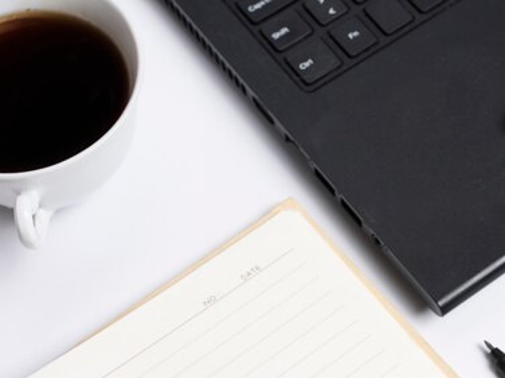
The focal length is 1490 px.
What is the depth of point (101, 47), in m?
0.576
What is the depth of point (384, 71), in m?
0.616
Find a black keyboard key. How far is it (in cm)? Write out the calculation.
Location: (313, 60)
Opposite edges: (288, 60), (340, 60)
Size in the image = 340 - 288 = 52 px
Real size ~ 2.2 cm
Depth = focal length * real size / size in the image = 1490 * 2.2 / 52 = 63.0 cm
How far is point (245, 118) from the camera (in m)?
0.628
